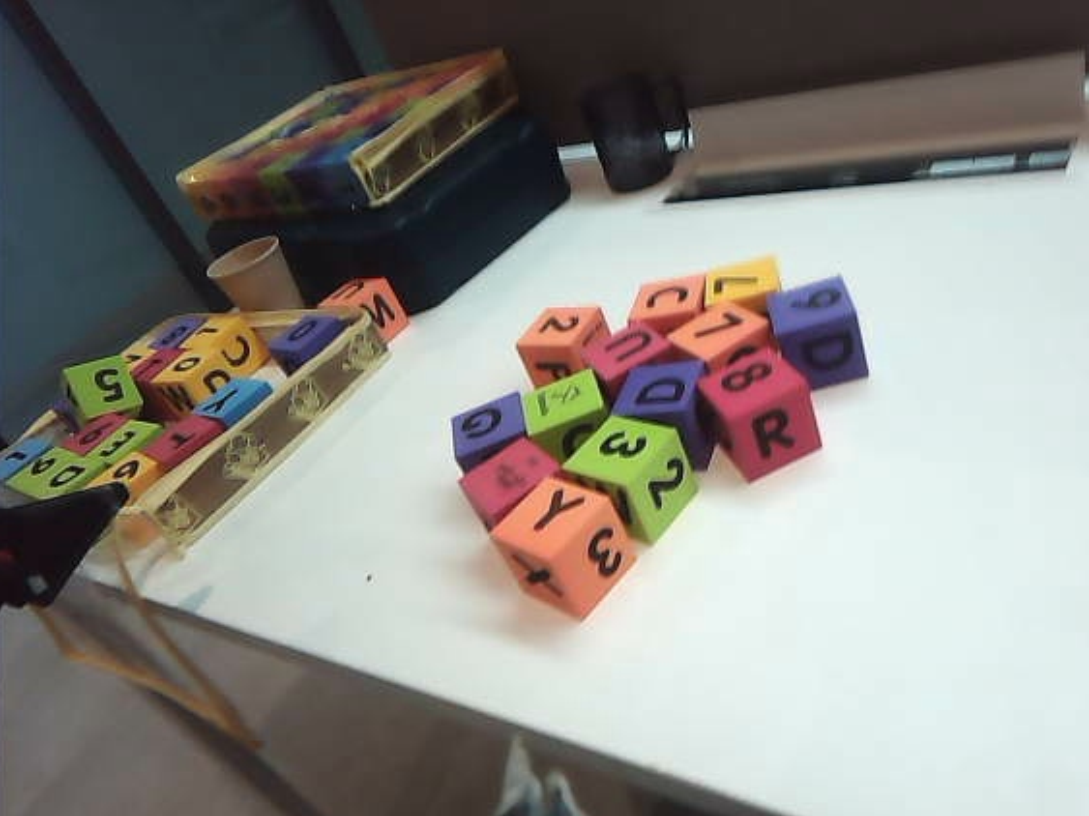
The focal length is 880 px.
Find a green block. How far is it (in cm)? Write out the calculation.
Pixel: (635, 461)
Opposite edges: (598, 430), (681, 508)
Span in pixels = sqrt((681 - 598)**2 + (508 - 430)**2) = 114 px
Real span ~ 6.7 cm
Depth = focal length * real span / span in pixels = 880 * 6.7 / 114 = 51.7 cm
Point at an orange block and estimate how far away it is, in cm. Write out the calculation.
Pixel: (565, 548)
Opposite edges: (522, 500), (611, 589)
Span in pixels = sqrt((611 - 522)**2 + (589 - 500)**2) = 126 px
Real span ~ 7.0 cm
Depth = focal length * real span / span in pixels = 880 * 7.0 / 126 = 48.9 cm
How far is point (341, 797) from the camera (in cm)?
136.9
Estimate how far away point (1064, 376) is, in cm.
50.3
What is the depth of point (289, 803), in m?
1.078
